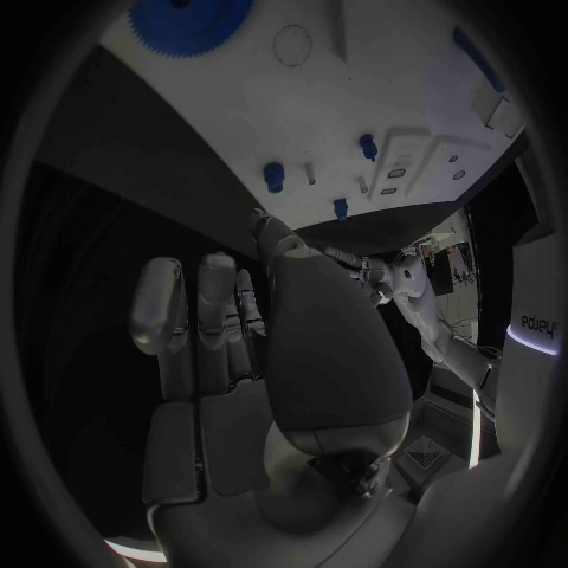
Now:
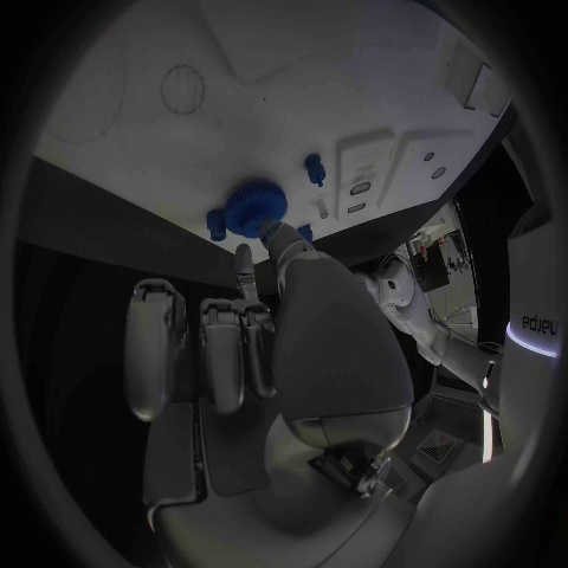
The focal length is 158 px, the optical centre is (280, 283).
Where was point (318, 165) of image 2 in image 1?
[371, 143]
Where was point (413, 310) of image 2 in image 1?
[423, 303]
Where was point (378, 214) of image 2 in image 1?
[403, 203]
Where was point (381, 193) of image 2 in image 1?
[410, 182]
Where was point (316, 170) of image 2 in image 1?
[370, 148]
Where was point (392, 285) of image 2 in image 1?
[407, 274]
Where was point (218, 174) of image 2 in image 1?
[290, 129]
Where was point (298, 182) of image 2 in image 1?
[351, 155]
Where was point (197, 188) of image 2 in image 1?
[267, 137]
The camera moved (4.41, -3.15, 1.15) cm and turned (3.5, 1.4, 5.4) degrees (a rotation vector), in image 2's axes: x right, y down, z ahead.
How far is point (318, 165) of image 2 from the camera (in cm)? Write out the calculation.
In image 1: (371, 143)
Lens distortion: too large to triangulate
Estimated depth ≈ 11.1 cm
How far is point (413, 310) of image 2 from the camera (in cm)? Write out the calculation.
In image 1: (423, 303)
Lens distortion: too large to triangulate
Estimated depth ≈ 30.2 cm
